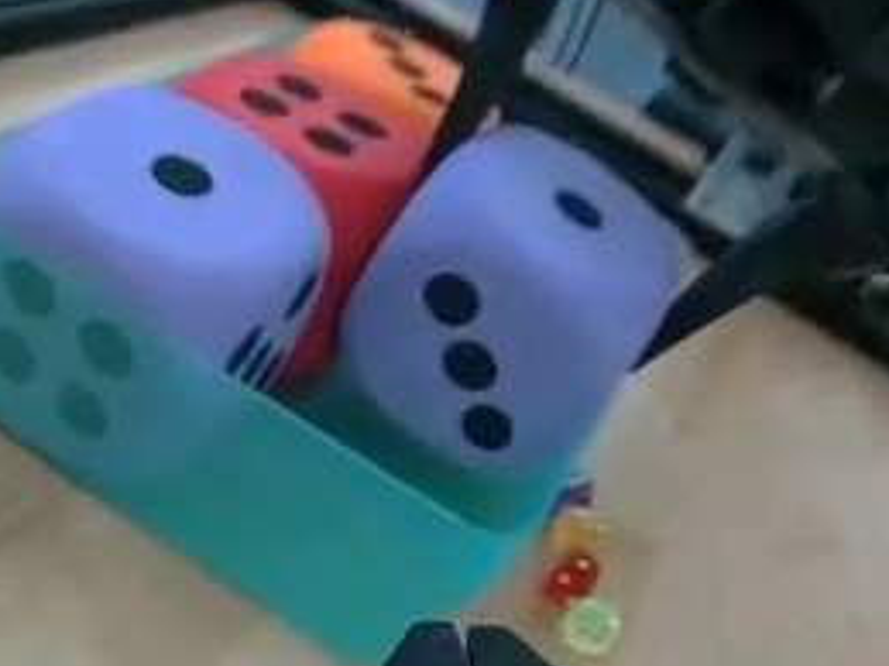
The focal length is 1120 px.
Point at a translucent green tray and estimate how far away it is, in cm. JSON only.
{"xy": [317, 509], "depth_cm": 27.7}
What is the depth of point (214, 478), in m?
0.288
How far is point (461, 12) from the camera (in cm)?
73.0
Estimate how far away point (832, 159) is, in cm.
31.6
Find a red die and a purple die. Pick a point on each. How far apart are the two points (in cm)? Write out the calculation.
Red die: at (331, 128), depth: about 34.7 cm
Purple die: at (506, 307), depth: about 30.2 cm
Gap across the image: about 7.9 cm
Depth gap = 34.7 - 30.2 = 4.5 cm
Distance = sqrt(gap across the image^2 + depth gap^2) = sqrt(7.9^2 + 4.5^2) = 9.1 cm
